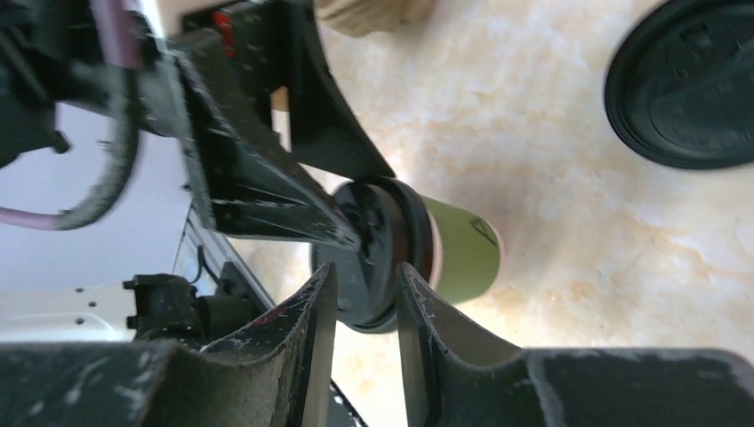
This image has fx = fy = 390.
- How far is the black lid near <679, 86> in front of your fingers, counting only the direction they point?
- 100 mm.
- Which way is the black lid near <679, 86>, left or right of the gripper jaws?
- Right.
